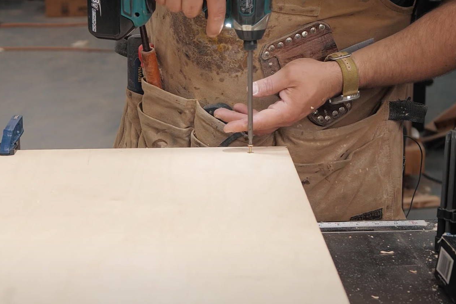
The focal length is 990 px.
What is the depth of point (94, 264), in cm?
108.7
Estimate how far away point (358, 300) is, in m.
1.22
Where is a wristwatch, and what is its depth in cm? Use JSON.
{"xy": [346, 77], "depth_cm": 139.4}
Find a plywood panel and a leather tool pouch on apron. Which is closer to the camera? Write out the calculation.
Plywood panel: at (133, 245), depth ≈ 111.7 cm
Leather tool pouch on apron: at (170, 122), depth ≈ 153.4 cm
Depths: 111.7 < 153.4
Answer: plywood panel
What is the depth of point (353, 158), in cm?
149.3
